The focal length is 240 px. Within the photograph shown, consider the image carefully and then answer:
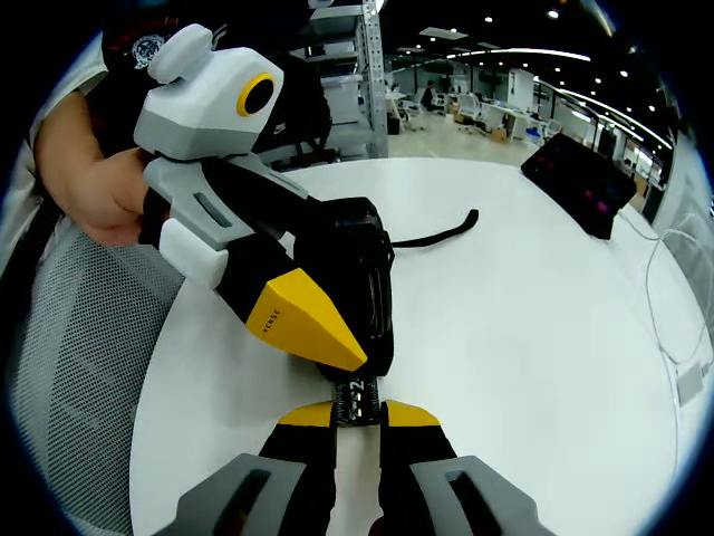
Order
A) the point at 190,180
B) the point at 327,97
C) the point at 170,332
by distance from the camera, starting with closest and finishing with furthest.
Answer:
the point at 190,180 < the point at 170,332 < the point at 327,97

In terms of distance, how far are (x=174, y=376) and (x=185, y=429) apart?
0.164 feet

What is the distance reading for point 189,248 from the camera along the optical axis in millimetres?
66

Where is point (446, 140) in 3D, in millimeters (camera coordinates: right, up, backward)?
(1220, 2054, -2762)

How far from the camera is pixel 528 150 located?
104.79 inches

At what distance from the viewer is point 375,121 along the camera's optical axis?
0.72 m

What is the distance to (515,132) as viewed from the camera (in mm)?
2809

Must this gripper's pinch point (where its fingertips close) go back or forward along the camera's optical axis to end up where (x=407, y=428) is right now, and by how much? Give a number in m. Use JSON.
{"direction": "back", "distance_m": 0.047}

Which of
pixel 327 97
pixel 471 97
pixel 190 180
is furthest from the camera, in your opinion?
pixel 471 97

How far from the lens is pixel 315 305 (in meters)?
0.09

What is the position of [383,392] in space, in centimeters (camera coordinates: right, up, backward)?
(1.4, -6.7, -13.6)

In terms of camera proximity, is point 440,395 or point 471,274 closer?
point 440,395

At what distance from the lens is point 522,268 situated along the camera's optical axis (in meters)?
0.19

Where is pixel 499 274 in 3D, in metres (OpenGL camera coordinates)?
(0.127, 0.009, -0.191)

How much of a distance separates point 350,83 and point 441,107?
439.2cm

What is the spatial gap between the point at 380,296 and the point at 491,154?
10.747 ft

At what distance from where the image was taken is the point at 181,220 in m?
0.06

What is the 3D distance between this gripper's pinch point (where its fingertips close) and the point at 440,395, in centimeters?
4.6

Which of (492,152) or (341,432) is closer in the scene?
(341,432)

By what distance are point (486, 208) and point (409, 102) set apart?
4.85 metres

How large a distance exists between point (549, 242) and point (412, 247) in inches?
7.13

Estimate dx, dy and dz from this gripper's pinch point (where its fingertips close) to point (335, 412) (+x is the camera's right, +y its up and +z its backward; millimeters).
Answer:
(-15, 5, 33)

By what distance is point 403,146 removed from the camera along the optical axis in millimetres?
2555

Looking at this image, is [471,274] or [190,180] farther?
[471,274]

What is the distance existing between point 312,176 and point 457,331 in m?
0.34

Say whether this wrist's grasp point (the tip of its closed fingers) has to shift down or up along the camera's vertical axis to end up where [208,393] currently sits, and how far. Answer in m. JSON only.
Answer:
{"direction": "down", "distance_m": 0.020}

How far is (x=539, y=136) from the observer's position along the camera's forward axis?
2755 mm
